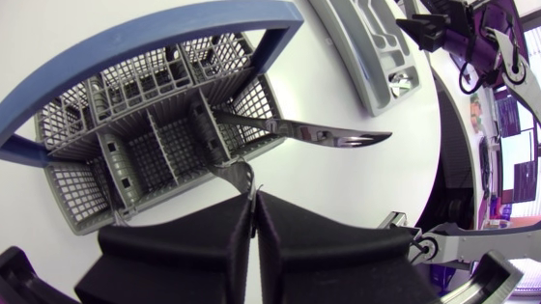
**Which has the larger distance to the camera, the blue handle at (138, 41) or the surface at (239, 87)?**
The surface at (239, 87).

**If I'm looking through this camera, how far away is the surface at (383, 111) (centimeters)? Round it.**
40 centimeters, roughly.

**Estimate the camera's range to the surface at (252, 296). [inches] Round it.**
Estimated at 12 inches.

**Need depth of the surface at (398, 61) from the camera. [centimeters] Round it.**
Around 46 centimeters.

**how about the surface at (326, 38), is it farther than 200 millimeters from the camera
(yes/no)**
yes

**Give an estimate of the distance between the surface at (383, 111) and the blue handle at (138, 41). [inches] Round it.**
~17 inches

